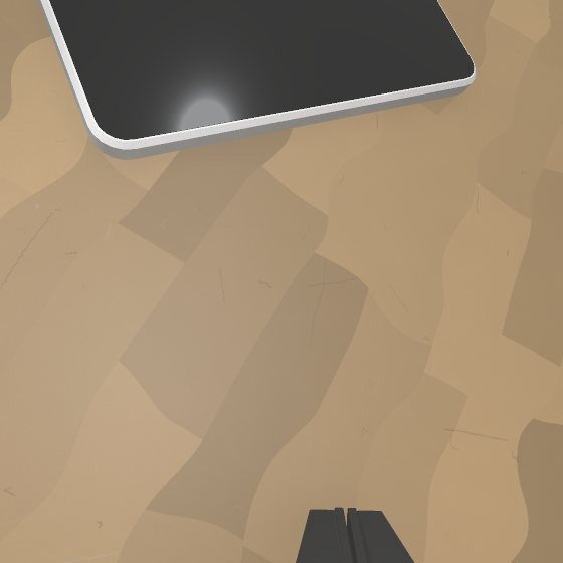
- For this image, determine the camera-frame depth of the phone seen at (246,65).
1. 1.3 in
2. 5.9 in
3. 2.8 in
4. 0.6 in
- 2.
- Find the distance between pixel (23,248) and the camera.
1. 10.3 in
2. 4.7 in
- 2.
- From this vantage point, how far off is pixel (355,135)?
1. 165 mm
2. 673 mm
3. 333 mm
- 1.
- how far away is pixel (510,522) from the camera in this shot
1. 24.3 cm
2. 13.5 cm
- 2.
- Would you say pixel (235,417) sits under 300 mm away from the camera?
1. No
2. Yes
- 2.
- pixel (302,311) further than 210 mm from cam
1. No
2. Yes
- 1.
